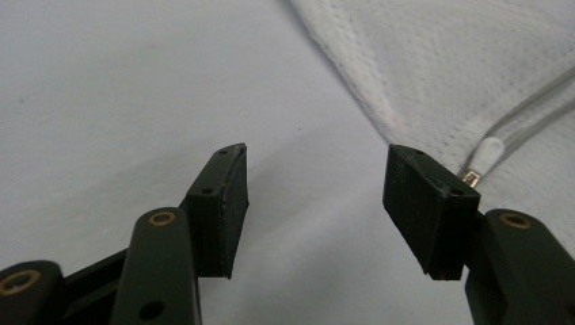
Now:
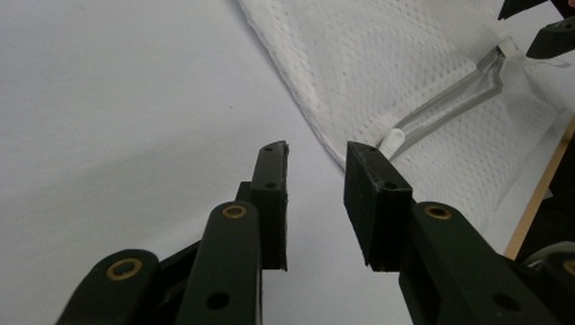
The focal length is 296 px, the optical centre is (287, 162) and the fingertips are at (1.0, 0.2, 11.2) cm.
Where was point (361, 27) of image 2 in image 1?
[438, 23]
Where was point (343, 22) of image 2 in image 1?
[417, 20]
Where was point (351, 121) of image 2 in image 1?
[434, 132]
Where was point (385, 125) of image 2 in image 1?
[475, 132]
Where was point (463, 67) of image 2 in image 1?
[572, 51]
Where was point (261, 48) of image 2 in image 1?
[327, 62]
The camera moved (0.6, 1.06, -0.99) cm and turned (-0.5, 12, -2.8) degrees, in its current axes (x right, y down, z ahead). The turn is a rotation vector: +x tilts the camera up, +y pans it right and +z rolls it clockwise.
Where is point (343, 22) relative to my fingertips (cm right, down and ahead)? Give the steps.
In image 1: (417, 20)
Lens distortion: small, but the point shifts too little to triangulate reliably
Depth ~ 20.0 cm
Right of the camera = (x - centre x) * depth / focal length = (343 - 287) * 20.0 / 296 = 3.8 cm
Down from the camera = (y - centre y) * depth / focal length = (22 - 162) * 20.0 / 296 = -9.5 cm
From the fingertips = (right, down, depth) - fingertips = (3.8, -9.5, 20.0) - (1.0, 0.2, 11.2) = (2.8, -9.7, 8.8) cm
Between the fingers? no
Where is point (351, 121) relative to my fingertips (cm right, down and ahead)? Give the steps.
In image 1: (434, 132)
Lens distortion: small
Corrected for the turn = (434, 132) rotated by (0.5, -12, 2.8) degrees = (364, 137)
Disparity in y = 137 - 121 = 16 px
Pixels from centre = 137 - 162 = -25 px
Depth = (focal length * move down - pixels from centre * move ahead) / disparity = (296 * 1.06 - (-25) * (-0.99)) / 16 = (313.76 - 24.75) / 16 = 289.01 / 16 = 18.1 cm
Right of the camera = (x - centre x) * depth / focal length = (351 - 287) * 18.1 / 296 = 3.9 cm
Down from the camera = (y - centre y) * depth / focal length = (121 - 162) * 18.1 / 296 = -2.5 cm
From the fingertips = (right, down, depth) - fingertips = (3.9, -2.5, 18.1) - (1.0, 0.2, 11.2) = (2.9, -2.7, 6.9) cm
Between the fingers? no
